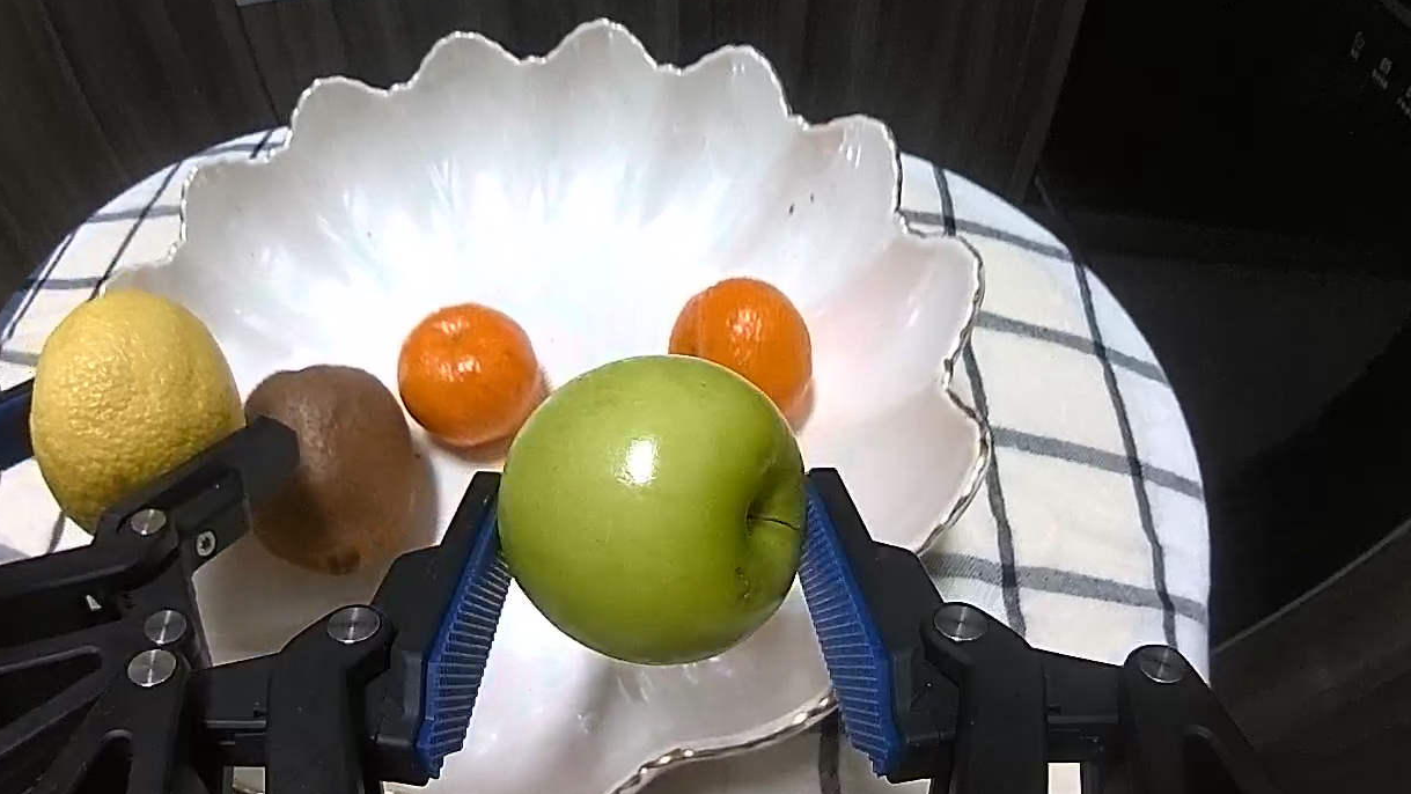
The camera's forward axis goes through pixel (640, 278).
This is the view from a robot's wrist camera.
Locate the lemon in 3D relative to the camera. Output x, y, z in centimeters, where the axes are x right, y down, z forward. Answer: [-10.4, 2.0, 11.3]
What is the position of the brown kiwi in centimeters, measured from the camera along the axes x right, y down, z forward? Answer: [-8.7, 4.4, 17.8]
Find the green apple in the camera frame (x right, y down, z forward) and report its coordinates in centimeters. Answer: [-0.1, 2.6, 8.7]
